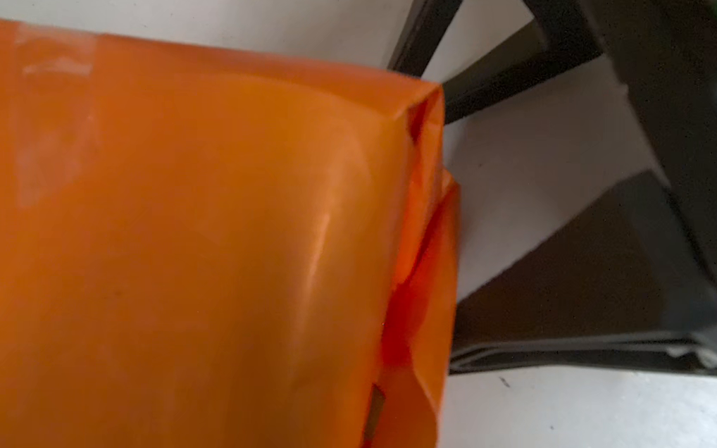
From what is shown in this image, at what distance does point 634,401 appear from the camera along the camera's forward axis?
130 mm

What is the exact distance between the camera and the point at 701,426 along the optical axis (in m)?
0.123

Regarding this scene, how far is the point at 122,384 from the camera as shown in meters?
0.089

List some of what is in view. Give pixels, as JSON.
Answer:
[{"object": "paper", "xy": [411, 447]}]

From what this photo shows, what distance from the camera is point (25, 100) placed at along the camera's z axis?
4.58 inches

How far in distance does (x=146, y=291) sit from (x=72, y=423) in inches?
0.99

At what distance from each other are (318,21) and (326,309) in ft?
0.469

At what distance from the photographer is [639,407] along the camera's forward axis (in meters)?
0.129

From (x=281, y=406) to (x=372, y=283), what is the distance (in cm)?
2.6

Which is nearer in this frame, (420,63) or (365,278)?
(365,278)

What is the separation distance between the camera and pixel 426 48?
0.492 feet

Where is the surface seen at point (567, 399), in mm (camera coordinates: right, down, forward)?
(63, 49, 135)

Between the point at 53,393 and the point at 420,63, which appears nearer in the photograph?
the point at 53,393

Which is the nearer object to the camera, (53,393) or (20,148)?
(53,393)

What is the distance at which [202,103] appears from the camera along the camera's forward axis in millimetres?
105

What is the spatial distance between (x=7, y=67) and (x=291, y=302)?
9.3cm

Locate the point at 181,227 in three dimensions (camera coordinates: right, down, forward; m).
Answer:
(-0.034, 0.001, 0.096)

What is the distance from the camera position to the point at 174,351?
8.9 cm
